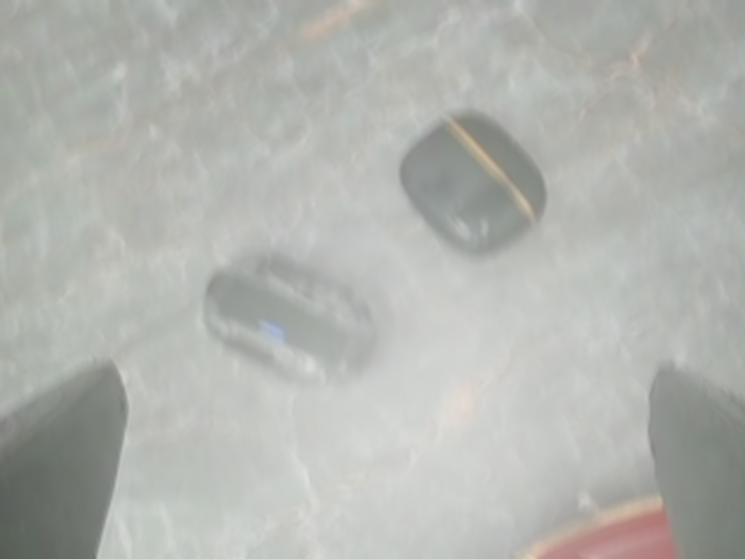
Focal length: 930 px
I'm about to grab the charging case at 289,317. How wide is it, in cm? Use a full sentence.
A gripper closing on the charging case at 289,317 needs an opening of about 3.8 cm.

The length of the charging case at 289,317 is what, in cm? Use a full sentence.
The length of the charging case at 289,317 is about 6.5 cm.

